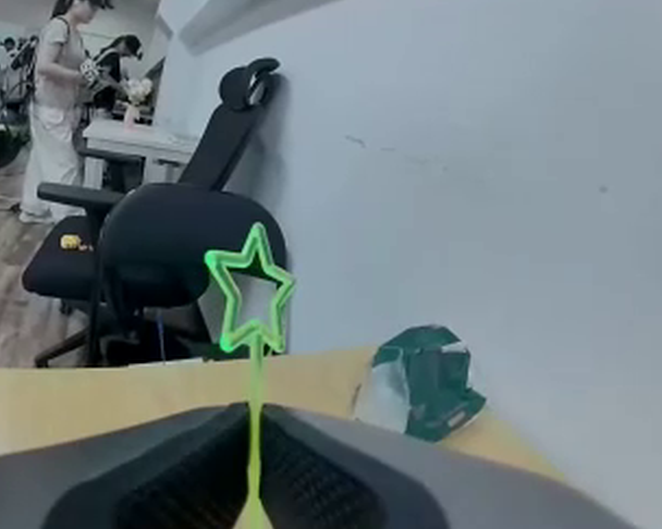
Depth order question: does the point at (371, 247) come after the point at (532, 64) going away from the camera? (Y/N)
Y
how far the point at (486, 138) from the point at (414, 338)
About 307 mm apart.
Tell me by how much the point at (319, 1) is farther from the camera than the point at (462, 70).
Just about 322 mm.
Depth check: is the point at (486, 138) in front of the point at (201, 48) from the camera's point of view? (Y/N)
Y
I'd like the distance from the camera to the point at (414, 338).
I'd say 338 mm.
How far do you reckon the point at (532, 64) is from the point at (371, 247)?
Around 393 mm, point to point.
